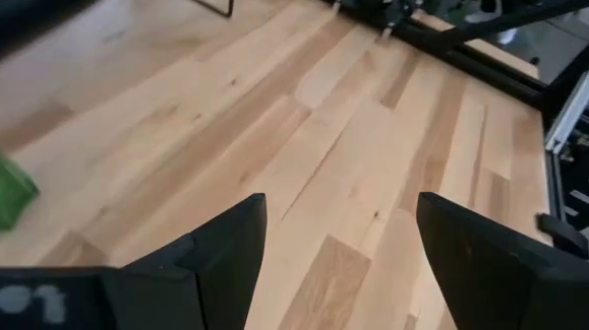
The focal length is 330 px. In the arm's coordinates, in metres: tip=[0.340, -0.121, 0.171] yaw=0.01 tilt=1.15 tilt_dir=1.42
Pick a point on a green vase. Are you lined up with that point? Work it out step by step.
Green vase: at (13, 192)
Going straight down, the gripper lands: below the picture
Offset right in the picture ≈ -0.187 m
Offset up in the picture ≈ 0.082 m
Picture right, in the arm's axes = (cos(yaw), sin(yaw)) = (cos(0.01), sin(0.01)) = (1.000, 0.010)
Picture up, in the arm's axes = (-sin(yaw), cos(yaw)) = (-0.010, 1.000)
Move = offset right × picture right + offset up × picture up = -0.187 × (1.000, 0.010) + 0.082 × (-0.010, 1.000) = (-0.188, 0.080) m
Goal = tip + move = (0.340, -0.121) + (-0.188, 0.080) = (0.152, -0.041) m
Distance to move = √((-0.188)² + 0.080²) = 0.204 m
Lined up (within 0.02 m)? 0.204 ≥ 0.02, so no
